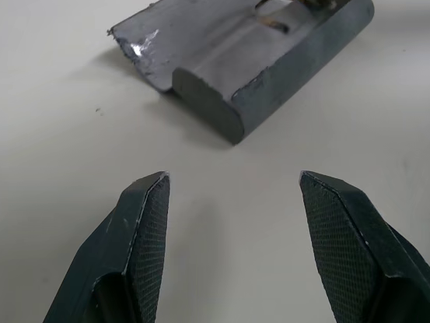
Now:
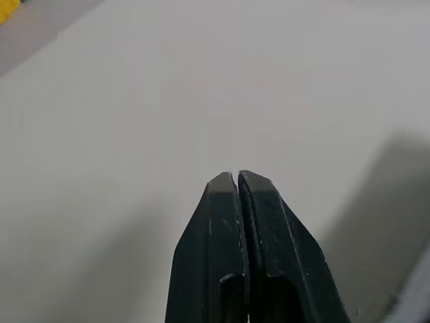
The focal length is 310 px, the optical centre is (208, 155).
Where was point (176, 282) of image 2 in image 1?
on the gripper
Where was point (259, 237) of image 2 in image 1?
on the gripper
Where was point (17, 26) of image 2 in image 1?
out of view
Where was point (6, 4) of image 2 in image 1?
out of view
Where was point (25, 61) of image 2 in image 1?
out of view
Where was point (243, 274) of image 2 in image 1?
on the gripper
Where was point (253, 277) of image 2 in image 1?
on the gripper
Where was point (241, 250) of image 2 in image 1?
on the gripper
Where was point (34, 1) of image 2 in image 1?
out of view
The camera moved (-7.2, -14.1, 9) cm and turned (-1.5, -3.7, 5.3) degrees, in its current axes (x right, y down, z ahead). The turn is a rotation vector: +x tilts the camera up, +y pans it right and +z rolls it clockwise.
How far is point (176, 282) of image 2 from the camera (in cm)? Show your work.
In image 1: it moves with the camera, so can't triangulate
Estimated depth ≈ 6.0 cm
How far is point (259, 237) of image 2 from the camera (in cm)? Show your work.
In image 1: it moves with the camera, so can't triangulate
Estimated depth ≈ 6.5 cm
